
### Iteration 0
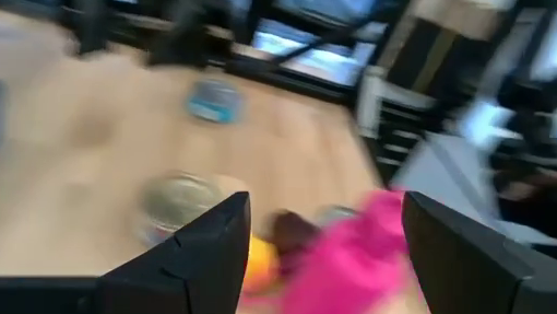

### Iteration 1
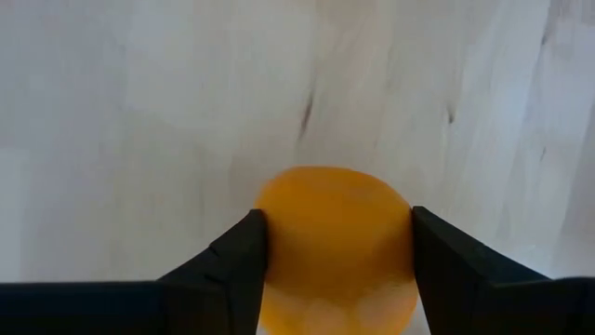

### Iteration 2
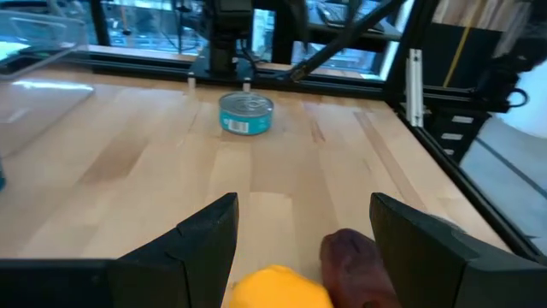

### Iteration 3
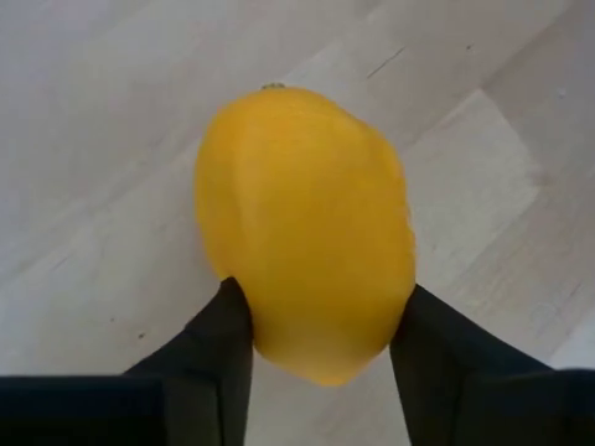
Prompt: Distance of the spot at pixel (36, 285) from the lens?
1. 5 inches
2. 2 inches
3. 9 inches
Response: 1.

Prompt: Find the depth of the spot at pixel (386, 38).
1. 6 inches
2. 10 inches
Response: 1.

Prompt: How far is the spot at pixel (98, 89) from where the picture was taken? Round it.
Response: 5 inches

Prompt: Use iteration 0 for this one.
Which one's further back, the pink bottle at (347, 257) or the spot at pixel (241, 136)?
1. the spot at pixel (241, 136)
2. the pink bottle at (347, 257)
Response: 1.

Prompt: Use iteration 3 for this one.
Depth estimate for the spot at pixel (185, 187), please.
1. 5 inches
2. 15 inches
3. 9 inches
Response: 1.

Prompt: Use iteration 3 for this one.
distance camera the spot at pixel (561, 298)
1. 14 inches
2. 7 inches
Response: 2.

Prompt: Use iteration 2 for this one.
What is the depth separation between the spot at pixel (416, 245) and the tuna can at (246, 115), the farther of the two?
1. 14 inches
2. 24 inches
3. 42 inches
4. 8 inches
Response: 1.

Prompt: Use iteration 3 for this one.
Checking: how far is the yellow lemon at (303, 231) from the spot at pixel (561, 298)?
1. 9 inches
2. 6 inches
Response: 2.

